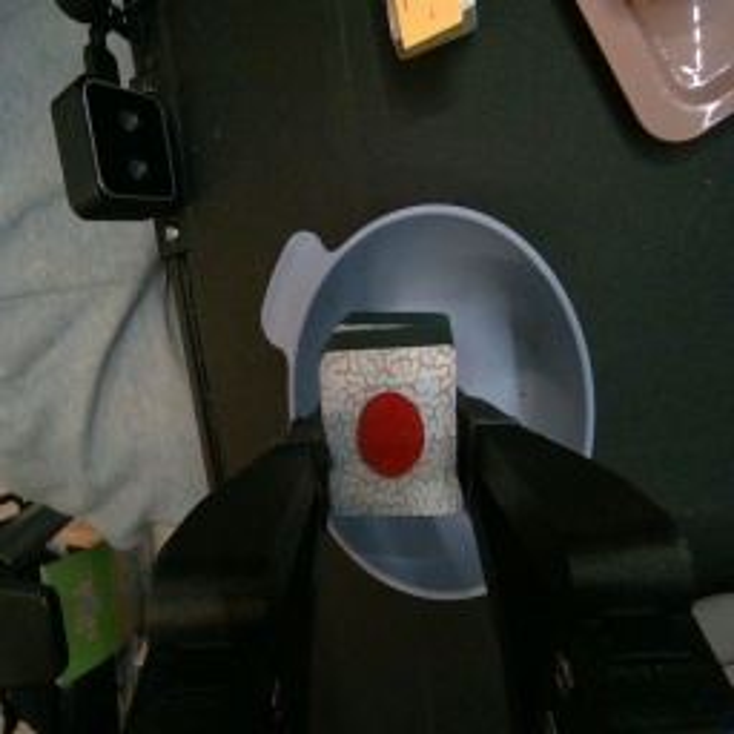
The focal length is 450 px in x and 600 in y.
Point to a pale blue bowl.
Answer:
[560, 345]

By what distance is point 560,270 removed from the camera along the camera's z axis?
0.24 m
